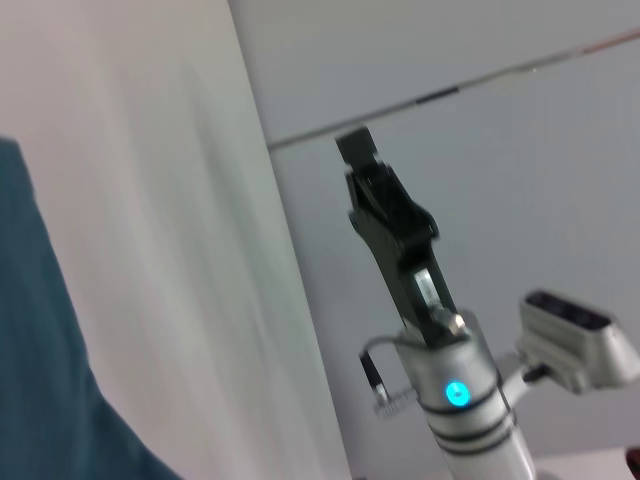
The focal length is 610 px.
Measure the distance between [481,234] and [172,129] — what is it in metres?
0.309

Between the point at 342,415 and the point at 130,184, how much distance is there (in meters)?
0.385

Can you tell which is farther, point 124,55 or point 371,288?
point 371,288

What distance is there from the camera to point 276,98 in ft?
2.100

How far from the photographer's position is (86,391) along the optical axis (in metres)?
0.296

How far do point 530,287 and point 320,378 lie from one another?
0.230 meters

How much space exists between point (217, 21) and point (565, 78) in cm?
33.2

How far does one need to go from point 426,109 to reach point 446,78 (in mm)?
33

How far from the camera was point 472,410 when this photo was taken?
402 millimetres

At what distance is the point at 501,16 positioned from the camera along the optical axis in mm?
561

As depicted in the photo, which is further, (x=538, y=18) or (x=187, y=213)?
(x=538, y=18)

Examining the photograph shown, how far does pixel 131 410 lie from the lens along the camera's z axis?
341mm

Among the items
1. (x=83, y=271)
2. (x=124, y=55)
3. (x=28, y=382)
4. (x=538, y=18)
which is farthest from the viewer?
(x=538, y=18)

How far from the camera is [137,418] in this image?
0.344 meters

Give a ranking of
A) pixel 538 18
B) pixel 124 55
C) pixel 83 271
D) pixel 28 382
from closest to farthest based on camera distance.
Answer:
pixel 28 382 < pixel 83 271 < pixel 124 55 < pixel 538 18

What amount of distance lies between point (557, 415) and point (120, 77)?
1.749ft

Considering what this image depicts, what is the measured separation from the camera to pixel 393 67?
1.957 feet

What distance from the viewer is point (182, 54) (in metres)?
0.513

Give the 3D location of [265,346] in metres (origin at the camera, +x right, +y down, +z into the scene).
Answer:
(-0.041, 0.089, 0.527)

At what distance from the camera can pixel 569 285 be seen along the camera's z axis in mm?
575

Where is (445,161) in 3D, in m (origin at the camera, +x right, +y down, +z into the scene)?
(0.128, -0.080, 0.593)

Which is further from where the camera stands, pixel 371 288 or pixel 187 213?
pixel 371 288

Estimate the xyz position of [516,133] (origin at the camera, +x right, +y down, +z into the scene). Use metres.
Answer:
(0.189, -0.102, 0.570)
